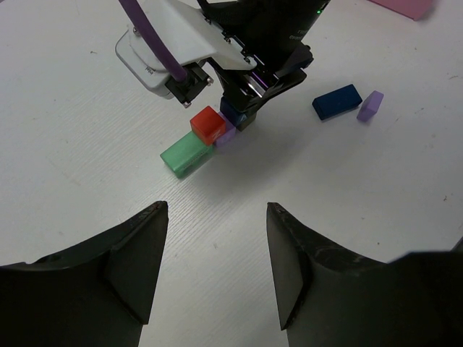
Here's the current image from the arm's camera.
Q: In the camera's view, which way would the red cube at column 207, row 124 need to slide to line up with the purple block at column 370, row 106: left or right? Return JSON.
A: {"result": "right"}
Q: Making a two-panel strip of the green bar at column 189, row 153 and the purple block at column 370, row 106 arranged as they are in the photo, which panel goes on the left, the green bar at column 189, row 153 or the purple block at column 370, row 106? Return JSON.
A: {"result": "the green bar"}
